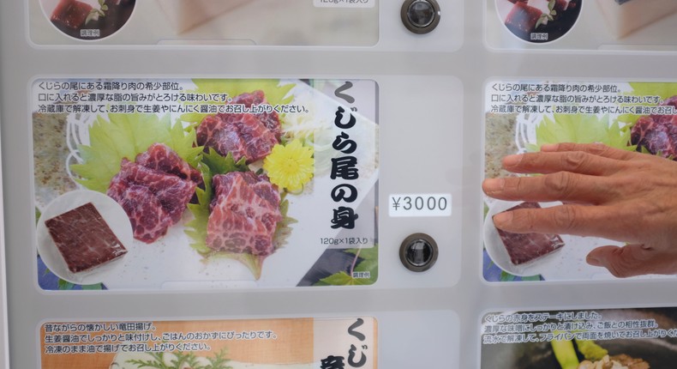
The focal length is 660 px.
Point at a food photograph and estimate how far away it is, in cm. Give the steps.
Location: (205, 183)
Edges: (35, 185), (374, 183)
Size in the image = sqrt((374 - 35)**2 + (185 - 183)**2) = 339 px
Physical size ~ 21.5 cm
Depth = focal length * physical size / size in the image = 660 * 21.5 / 339 = 41.9 cm
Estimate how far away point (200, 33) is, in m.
0.410
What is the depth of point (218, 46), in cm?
40.9
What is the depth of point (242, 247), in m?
0.421
